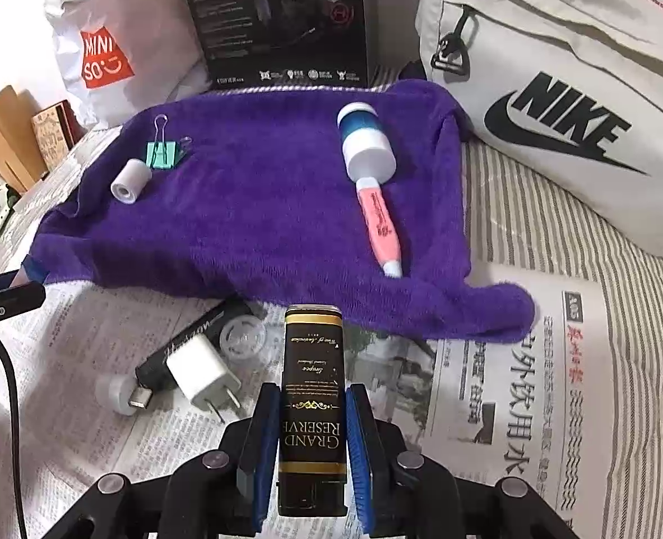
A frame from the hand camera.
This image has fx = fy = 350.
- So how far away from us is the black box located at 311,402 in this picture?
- 0.108 meters
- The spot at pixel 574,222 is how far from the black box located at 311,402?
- 0.257 meters
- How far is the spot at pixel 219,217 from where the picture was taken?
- 0.250 meters
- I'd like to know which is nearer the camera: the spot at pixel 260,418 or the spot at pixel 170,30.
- the spot at pixel 260,418
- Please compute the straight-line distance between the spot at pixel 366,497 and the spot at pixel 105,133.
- 0.552 meters
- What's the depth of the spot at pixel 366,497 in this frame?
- 0.065 meters
